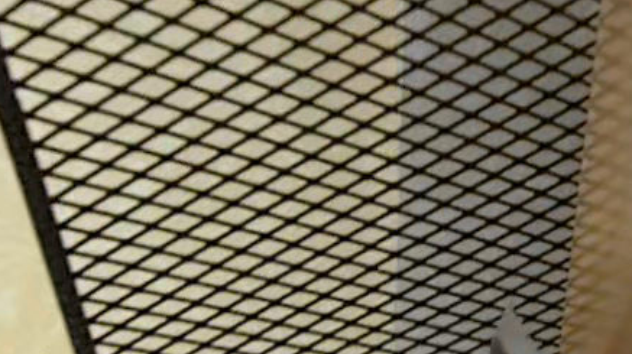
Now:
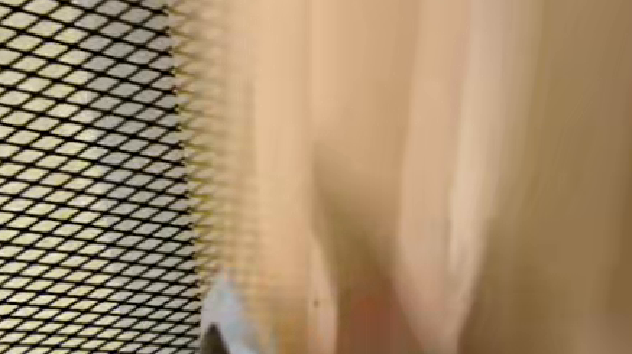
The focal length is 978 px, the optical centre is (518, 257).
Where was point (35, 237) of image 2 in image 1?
[327, 281]
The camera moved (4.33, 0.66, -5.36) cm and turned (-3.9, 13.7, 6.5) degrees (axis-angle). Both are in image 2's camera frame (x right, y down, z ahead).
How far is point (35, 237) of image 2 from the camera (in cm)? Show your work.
Match in image 1: (327, 281)
Lens distortion: small
With the camera's turn undone = (327, 281) rotated by (3.9, -13.7, -6.5) degrees = (68, 251)
Disparity in x = 68 - 35 = 33 px
Pixels from centre = 68 - 518 = -450 px
Depth = (focal length · move right - pixels from centre · move ahead) / disparity = (978 · 4.33 - (-450) · (-5.36)) / 33 = (4234.74 - 2412) / 33 = 1822.74 / 33 = 55.2 cm
